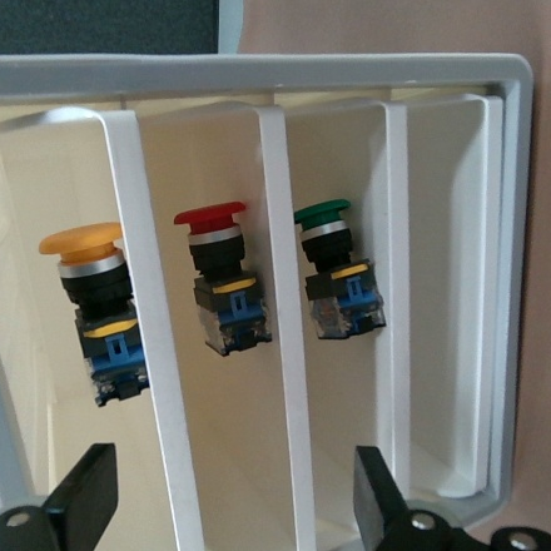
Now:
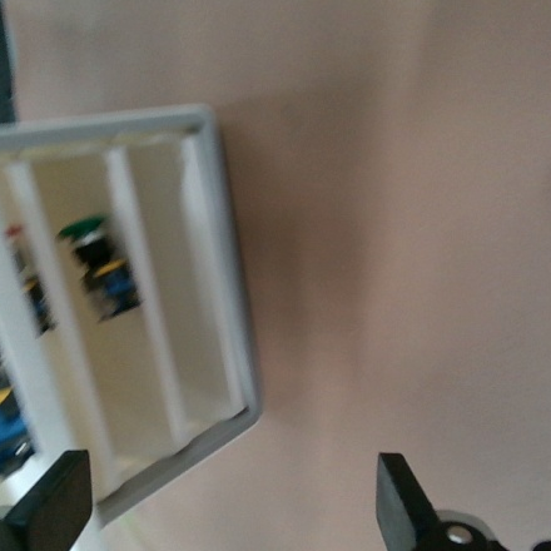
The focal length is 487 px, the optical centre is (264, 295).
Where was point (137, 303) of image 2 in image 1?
[376, 327]
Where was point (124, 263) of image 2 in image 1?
[369, 269]
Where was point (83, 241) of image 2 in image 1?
[319, 230]
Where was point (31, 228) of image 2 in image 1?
[269, 204]
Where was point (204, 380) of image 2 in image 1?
[424, 435]
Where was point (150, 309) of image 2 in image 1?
[391, 338]
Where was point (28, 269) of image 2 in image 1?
[247, 258]
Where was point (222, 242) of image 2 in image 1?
[504, 257]
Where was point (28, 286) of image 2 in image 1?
[247, 281]
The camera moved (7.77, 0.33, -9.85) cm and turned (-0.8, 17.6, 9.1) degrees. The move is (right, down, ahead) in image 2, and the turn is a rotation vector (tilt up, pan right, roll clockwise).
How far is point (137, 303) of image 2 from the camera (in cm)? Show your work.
Match in image 1: (376, 327)
Lens distortion: small
With the camera's turn undone = (376, 327) rotated by (0.8, -17.6, -9.1) degrees = (228, 314)
Disparity in x = 228 - 137 = 91 px
Pixels from centre = 228 - 264 = -36 px
Depth = (focal length * move right - pixels from centre * move ahead) / disparity = (487 * 7.77 - (-36) * (-9.85)) / 91 = (3783.99 - 354.6) / 91 = 3429.39 / 91 = 37.7 cm
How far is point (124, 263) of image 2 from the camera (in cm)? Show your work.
Match in image 1: (369, 269)
Lens distortion: small
With the camera's turn undone = (369, 269) rotated by (0.8, -17.6, -9.1) degrees = (212, 258)
Disparity in x = 212 - 124 = 88 px
Pixels from centre = 212 - 264 = -52 px
Depth = (focal length * move right - pixels from centre * move ahead) / disparity = (487 * 7.77 - (-52) * (-9.85)) / 88 = (3783.99 - 512.2) / 88 = 3271.79 / 88 = 37.2 cm
